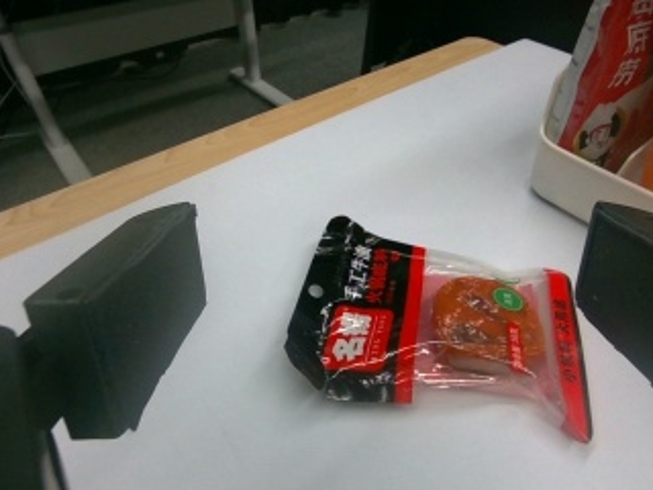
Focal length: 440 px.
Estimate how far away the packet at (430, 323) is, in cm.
23.4
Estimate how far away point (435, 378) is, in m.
0.217
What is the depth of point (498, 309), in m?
0.237
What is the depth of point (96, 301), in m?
0.061
